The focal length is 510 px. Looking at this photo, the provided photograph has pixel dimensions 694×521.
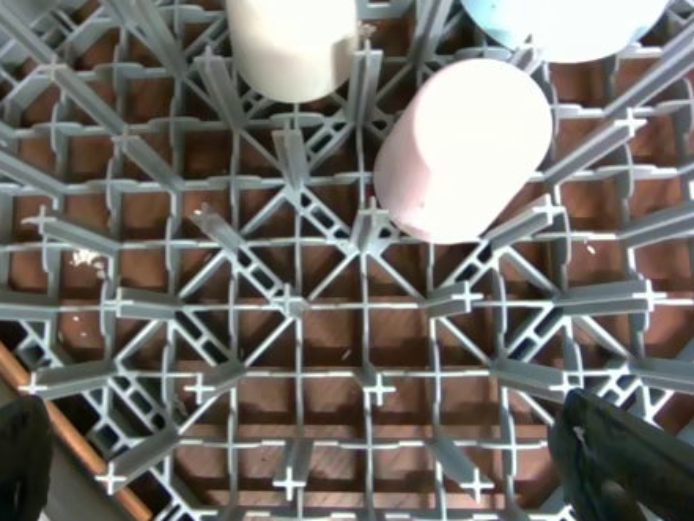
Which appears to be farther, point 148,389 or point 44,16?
point 44,16

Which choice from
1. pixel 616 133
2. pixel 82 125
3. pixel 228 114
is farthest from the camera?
pixel 82 125

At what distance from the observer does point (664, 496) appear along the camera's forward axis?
0.070m

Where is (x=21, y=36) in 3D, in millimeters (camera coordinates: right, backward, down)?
(-180, -261, -124)

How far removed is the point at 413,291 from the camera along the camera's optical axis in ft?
0.973

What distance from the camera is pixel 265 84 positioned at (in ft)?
0.926

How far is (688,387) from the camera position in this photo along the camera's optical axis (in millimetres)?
268

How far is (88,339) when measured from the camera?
0.302 meters

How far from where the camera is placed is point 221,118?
29.0 cm

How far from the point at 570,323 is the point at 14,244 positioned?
13.10 inches

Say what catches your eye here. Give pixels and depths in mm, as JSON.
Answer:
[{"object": "pink cup", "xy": [460, 148], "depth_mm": 212}, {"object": "light-blue bowl", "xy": [568, 8], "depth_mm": 254}, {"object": "white cup", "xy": [290, 29], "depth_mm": 235}]

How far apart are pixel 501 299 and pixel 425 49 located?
147 millimetres

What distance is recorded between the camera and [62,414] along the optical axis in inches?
10.60

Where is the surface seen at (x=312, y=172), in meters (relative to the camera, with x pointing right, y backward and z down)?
(-0.022, -0.307, -0.053)

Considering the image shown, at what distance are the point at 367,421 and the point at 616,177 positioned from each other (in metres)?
0.198

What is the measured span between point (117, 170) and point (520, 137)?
226 mm

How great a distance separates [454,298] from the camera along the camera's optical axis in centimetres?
24.4

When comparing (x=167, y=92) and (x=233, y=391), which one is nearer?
(x=233, y=391)
